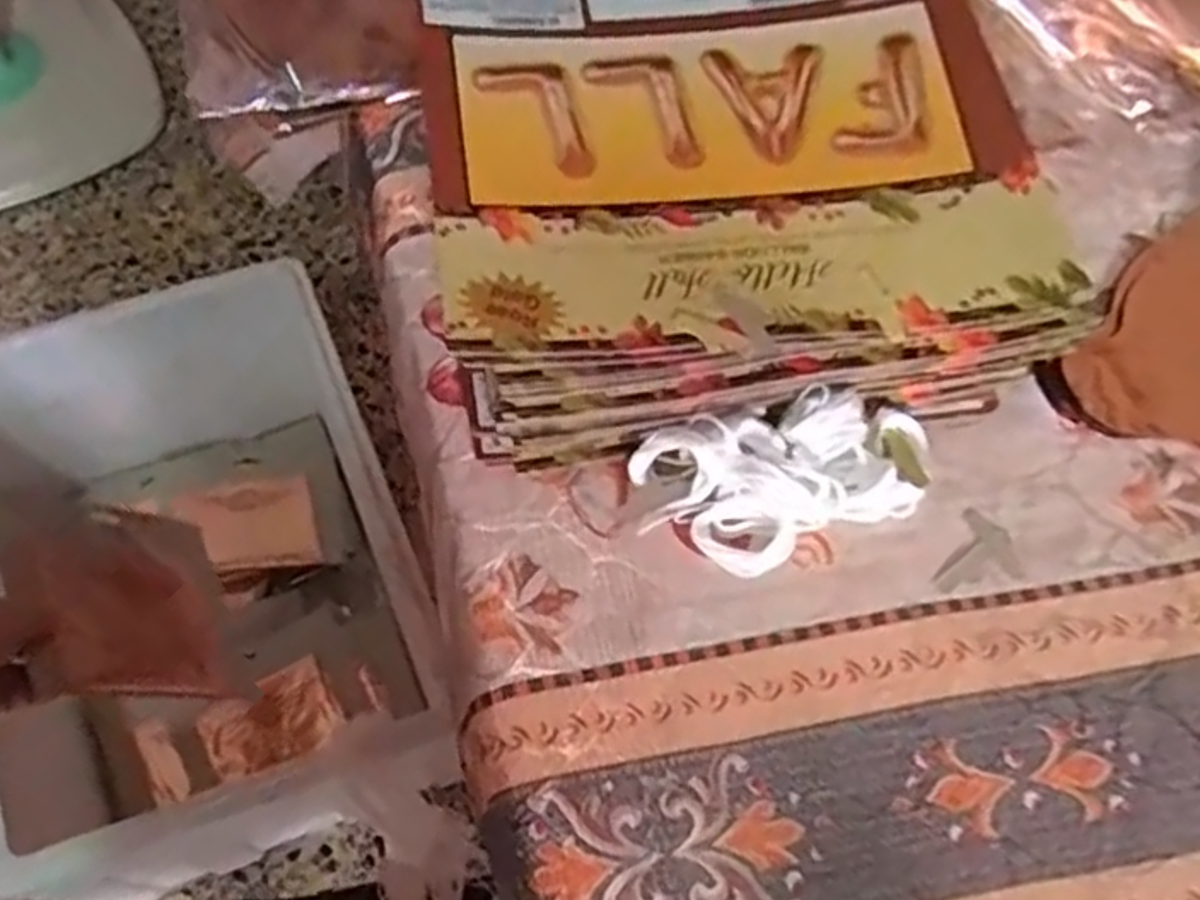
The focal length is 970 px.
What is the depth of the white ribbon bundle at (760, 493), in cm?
33.5
